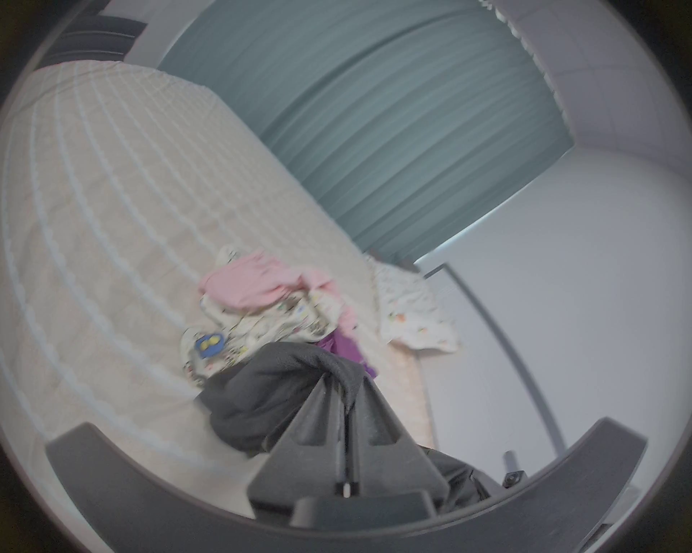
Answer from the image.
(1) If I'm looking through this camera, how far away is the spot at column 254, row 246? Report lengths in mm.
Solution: Around 421 mm.
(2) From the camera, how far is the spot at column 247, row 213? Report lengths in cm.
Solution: That's 46.7 cm.
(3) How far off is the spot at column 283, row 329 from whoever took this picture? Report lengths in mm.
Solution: It's 252 mm away.
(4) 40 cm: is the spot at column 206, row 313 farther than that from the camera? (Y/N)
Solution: N
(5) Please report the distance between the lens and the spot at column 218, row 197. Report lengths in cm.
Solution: The spot at column 218, row 197 sits about 39.7 cm away.
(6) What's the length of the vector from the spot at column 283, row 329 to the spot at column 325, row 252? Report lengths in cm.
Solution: It's about 54.5 cm.
